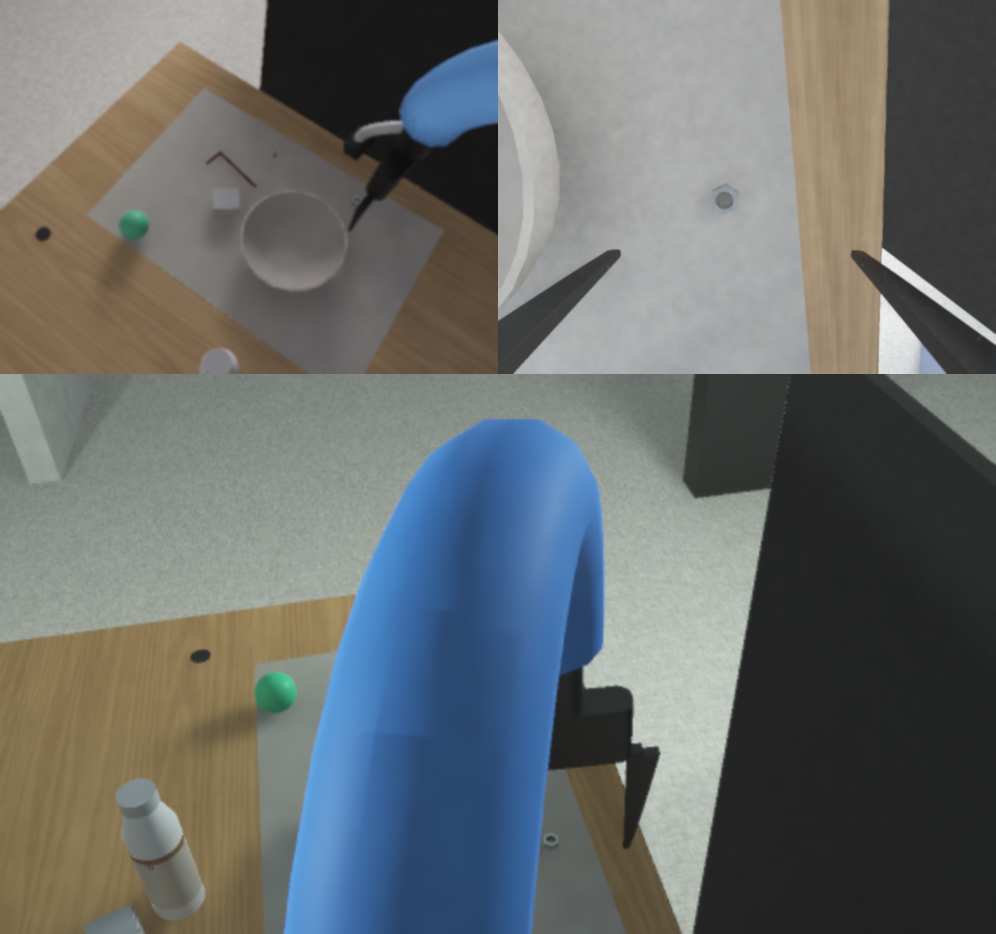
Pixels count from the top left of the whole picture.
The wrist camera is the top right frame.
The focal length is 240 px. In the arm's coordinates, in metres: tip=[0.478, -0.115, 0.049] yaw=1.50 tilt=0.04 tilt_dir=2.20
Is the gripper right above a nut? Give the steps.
Nut: pixel (724, 207)
Spot straight below the gripper: (736, 239)
Error right in the picture: about -0.006 m
Error up in the picture: about 0.020 m
Picture right, in the arm's axes = (cos(yaw), sin(yaw)) = (cos(1.50), sin(1.50)) = (0.071, 0.997)
Picture up, in the arm's axes = (-sin(yaw), cos(yaw)) = (-0.997, 0.071)
Move = error right * picture right + error up * picture up = -0.006 * (0.071, 0.997) + 0.020 * (-0.997, 0.071) = (-0.020, -0.005) m
Goal = tip + move = (0.478, -0.115) + (-0.020, -0.005) = (0.458, -0.120) m
Length of the move = sqrt((-0.020)^2 + (-0.005)^2) = 0.021 m
Lined up (within 0.02 m)? 0.021 >= 0.02, so no
